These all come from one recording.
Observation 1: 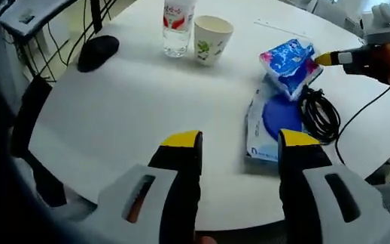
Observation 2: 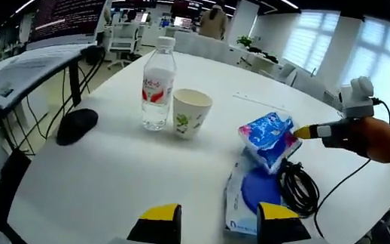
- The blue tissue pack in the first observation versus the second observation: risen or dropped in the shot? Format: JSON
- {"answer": "risen"}
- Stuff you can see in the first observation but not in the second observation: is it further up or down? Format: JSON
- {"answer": "down"}
